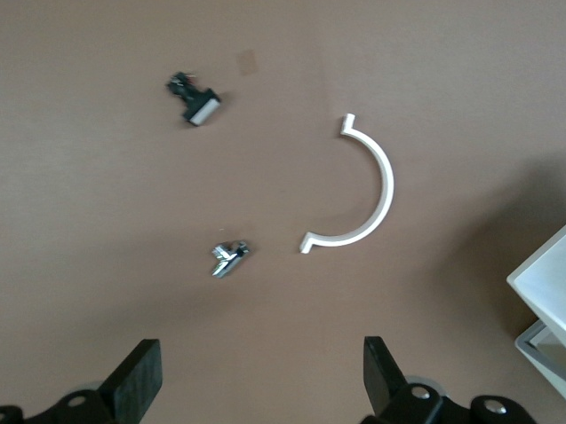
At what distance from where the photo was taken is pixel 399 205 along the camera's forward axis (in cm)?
48.3

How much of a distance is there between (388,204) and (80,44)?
449 millimetres

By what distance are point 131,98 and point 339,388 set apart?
20.35 inches

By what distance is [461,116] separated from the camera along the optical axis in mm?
466

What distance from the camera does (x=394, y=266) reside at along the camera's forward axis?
498 millimetres

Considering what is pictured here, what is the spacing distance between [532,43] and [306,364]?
0.547m

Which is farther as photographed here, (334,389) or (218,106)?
(334,389)

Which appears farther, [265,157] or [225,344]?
[225,344]

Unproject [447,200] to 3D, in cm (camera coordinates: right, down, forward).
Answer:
(23.3, -1.6, 48.4)

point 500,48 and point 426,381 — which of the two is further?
point 426,381

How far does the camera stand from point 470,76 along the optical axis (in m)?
0.458

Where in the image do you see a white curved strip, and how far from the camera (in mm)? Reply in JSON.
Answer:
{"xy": [388, 184], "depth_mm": 462}

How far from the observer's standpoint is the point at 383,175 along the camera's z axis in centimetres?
46.5

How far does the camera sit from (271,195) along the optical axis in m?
0.476

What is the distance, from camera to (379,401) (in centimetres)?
12.4

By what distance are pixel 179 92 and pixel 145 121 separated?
0.202ft

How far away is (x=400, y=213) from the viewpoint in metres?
0.485

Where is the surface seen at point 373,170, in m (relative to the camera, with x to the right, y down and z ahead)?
(0.125, -0.057, 0.474)
